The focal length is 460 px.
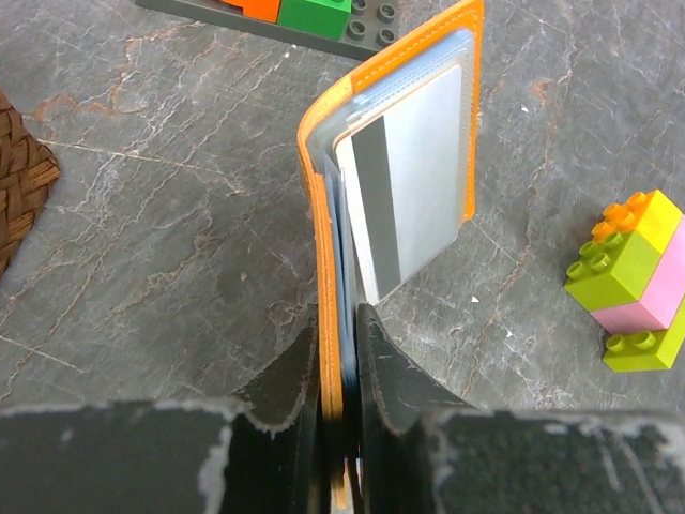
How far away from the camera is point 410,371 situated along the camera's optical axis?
3.62 inches

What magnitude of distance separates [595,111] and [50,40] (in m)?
0.295

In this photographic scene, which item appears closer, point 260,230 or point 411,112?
point 411,112

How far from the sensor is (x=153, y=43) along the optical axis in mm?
210

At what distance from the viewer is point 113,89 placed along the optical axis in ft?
0.654

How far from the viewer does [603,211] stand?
0.263 m

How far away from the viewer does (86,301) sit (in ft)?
0.571

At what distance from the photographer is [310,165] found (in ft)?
0.384

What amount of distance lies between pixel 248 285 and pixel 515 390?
0.436 ft

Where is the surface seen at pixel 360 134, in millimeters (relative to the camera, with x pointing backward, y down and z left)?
(-133, -35, -5)

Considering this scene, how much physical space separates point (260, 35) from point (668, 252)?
22.8 centimetres

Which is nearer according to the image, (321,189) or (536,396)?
(321,189)

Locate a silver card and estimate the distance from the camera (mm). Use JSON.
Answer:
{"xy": [413, 181], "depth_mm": 164}

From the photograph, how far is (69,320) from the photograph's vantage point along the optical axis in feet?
0.561

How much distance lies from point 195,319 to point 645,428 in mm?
172

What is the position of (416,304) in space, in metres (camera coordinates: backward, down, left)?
(-0.213, 0.022, -0.034)

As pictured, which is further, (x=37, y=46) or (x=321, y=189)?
(x=37, y=46)

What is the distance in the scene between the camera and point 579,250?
0.250 metres
